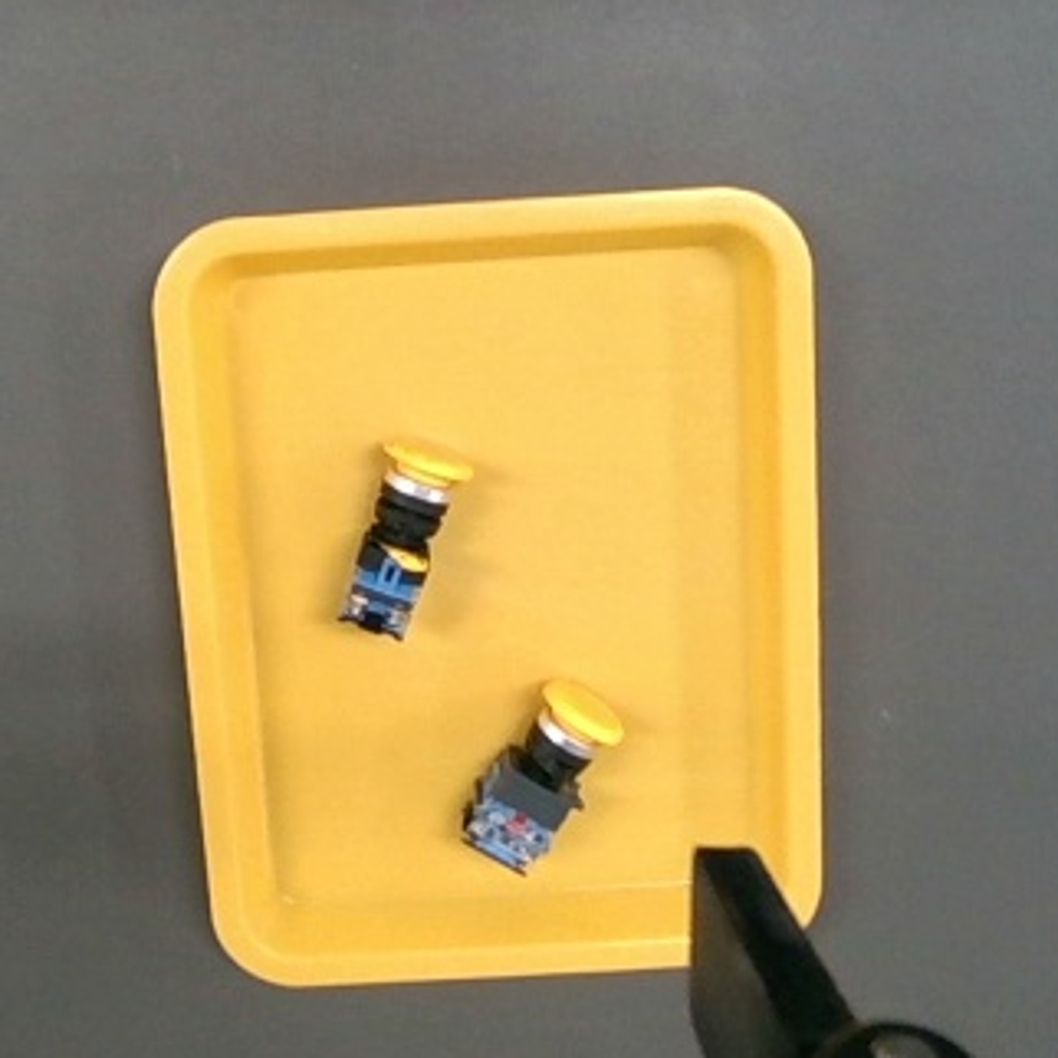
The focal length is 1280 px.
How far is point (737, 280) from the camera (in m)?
0.53
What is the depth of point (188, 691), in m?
0.57
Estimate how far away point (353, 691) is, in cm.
56.6
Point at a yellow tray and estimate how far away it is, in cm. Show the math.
Position in the image: (606, 349)
Opposite edges: (477, 205), (520, 973)
Span in the image = sqrt((520 - 477)^2 + (973 - 205)^2) = 769 px
Real span: about 33.2 cm
Distance = focal length * real span / span in the image = 1280 * 33.2 / 769 = 55.3 cm
